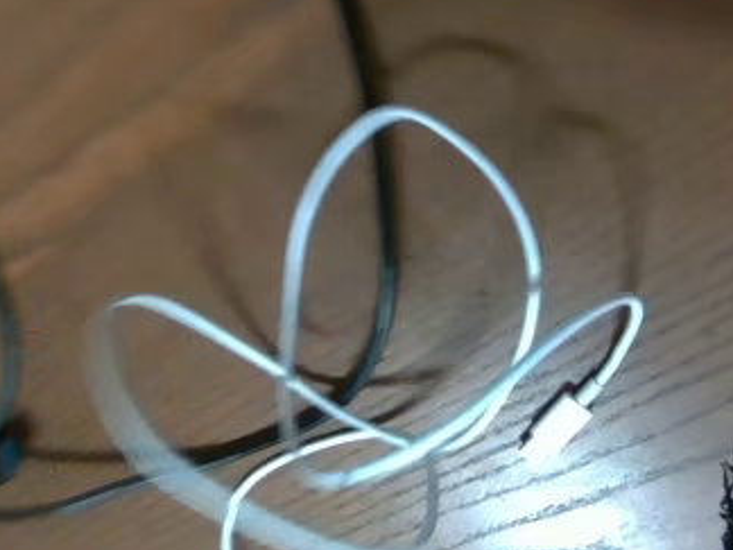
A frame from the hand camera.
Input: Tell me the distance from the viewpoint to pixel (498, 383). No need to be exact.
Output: 0.22 metres
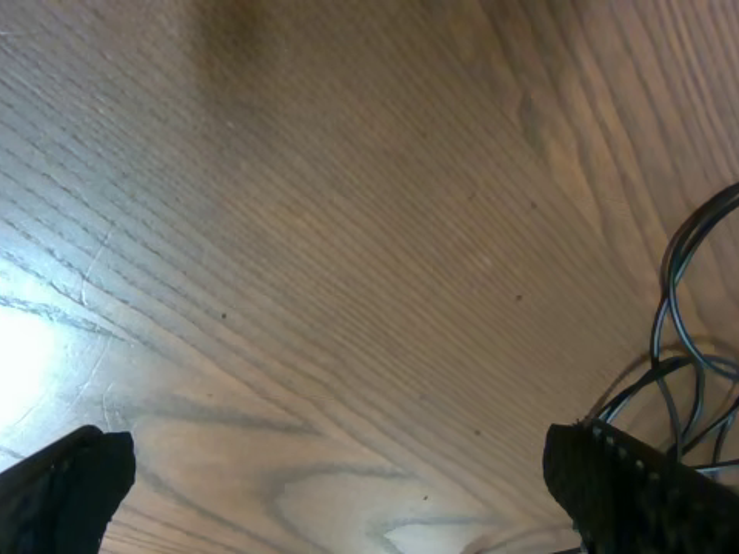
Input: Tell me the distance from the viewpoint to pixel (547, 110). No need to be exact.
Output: 0.24 metres
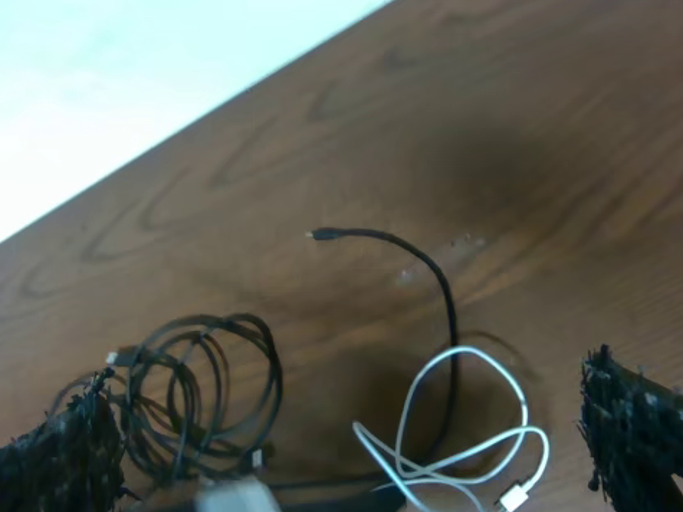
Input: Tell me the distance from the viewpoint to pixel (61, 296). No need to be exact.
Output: 0.56 metres
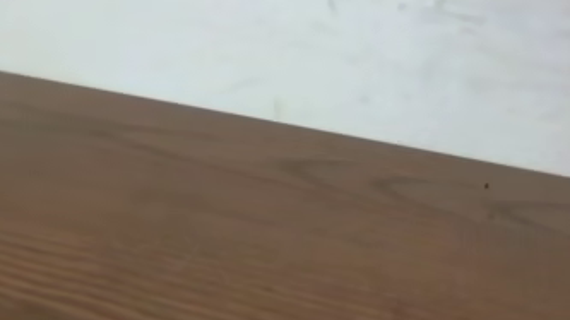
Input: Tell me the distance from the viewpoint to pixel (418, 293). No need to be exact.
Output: 0.40 metres
